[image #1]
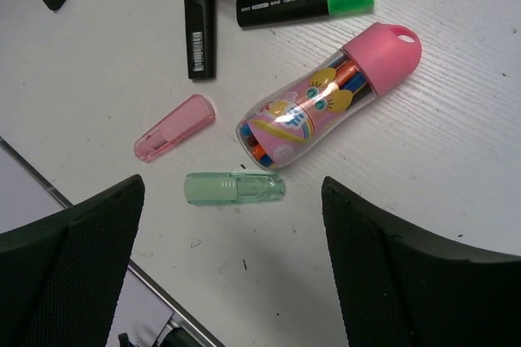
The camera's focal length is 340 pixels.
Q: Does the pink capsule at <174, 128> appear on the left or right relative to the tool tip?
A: Left.
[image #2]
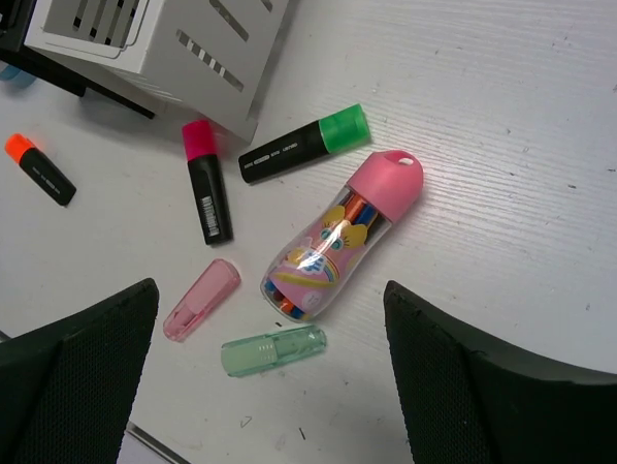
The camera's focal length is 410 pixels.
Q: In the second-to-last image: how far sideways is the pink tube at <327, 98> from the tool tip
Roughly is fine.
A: Right by 2 in.
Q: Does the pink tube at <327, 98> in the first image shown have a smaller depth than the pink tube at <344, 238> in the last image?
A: Yes.
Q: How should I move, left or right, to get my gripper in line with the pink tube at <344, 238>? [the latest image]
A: Right.
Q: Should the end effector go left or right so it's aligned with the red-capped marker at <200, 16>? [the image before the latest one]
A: Left.
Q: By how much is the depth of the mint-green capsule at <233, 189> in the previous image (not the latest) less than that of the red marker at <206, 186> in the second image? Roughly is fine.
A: 2 in.
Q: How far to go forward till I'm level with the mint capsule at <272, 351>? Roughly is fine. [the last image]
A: 2 in.
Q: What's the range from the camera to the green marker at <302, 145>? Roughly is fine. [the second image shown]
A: 12 in.
